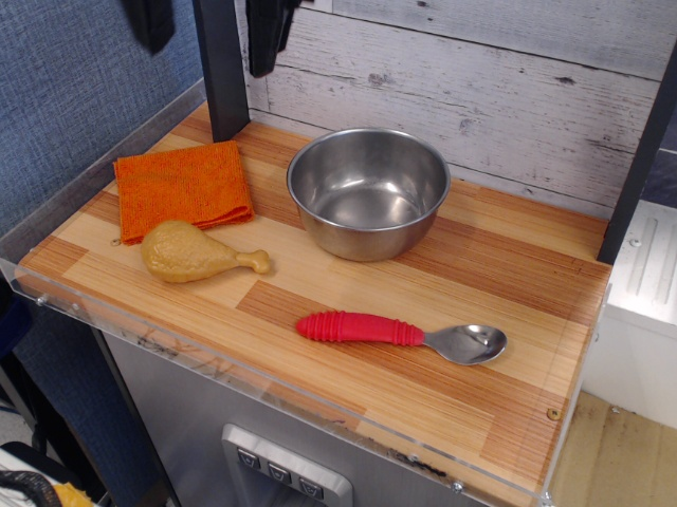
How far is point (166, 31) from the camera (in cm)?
31.6
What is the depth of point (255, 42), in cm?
28.8
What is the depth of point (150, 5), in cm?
29.3
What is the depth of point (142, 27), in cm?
29.8
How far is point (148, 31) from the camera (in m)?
0.299
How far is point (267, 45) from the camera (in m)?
0.288
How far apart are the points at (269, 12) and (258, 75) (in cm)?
3.6
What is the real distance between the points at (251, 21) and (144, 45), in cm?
6.1
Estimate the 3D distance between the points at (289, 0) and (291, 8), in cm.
2.0
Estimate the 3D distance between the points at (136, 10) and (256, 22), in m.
0.057
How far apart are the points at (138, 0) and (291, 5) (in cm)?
6.9
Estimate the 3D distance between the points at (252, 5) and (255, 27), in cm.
1.1
